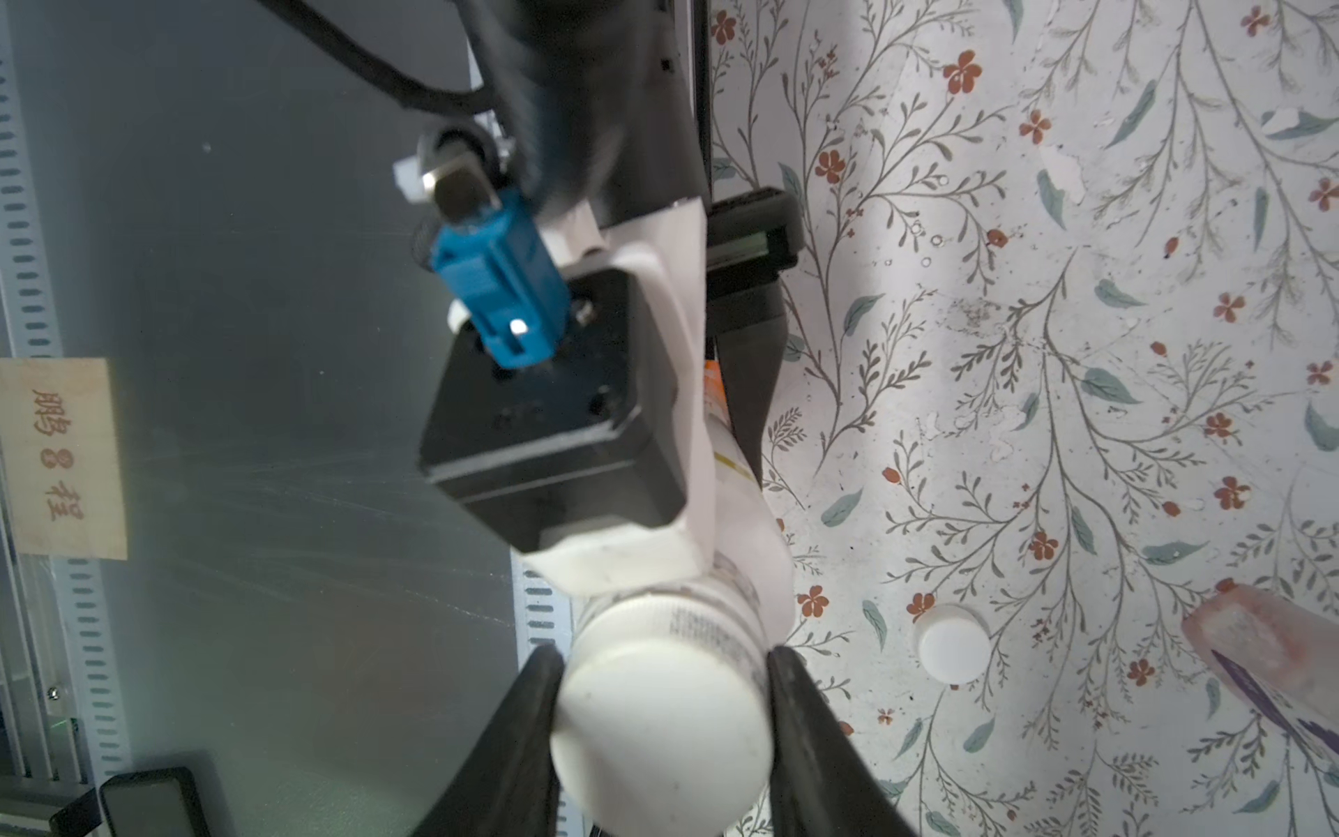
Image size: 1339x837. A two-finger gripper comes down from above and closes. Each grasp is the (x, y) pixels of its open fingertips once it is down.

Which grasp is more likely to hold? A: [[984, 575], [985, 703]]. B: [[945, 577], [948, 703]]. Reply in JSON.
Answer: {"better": "B", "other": "slips"}

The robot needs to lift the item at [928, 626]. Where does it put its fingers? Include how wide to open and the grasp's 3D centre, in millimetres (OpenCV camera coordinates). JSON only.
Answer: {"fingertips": [[905, 670], [994, 610]], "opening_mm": 61, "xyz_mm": [169, 128, 278]}

